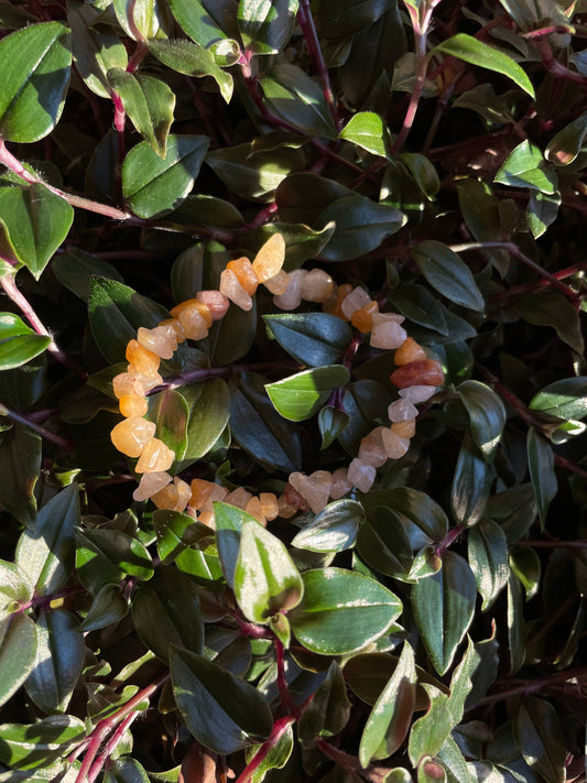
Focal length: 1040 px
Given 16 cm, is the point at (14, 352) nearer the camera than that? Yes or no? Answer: no
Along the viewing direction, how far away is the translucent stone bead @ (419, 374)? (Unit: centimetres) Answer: roughly 23.1 cm
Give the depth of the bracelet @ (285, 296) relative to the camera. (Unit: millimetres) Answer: roughly 239 mm
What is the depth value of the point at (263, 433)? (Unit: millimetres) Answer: roughly 237 mm
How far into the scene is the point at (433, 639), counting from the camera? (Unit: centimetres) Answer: roughly 22.7 cm
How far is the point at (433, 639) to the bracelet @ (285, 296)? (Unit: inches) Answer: roughly 3.3 in
